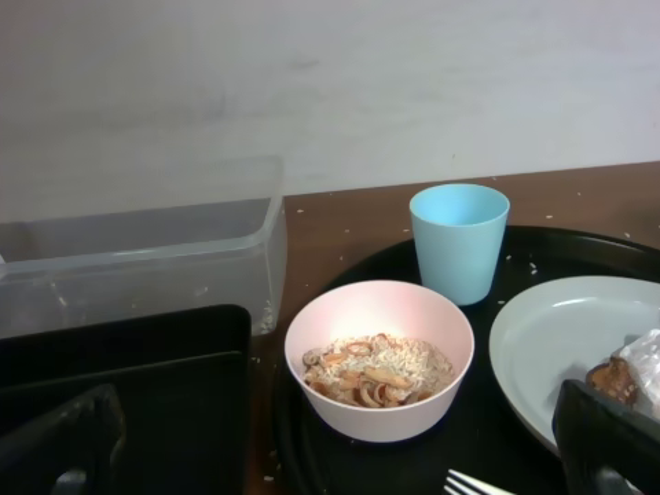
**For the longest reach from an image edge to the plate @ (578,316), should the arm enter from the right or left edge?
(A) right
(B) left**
B

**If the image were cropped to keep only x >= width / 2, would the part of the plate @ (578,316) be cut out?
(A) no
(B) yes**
A

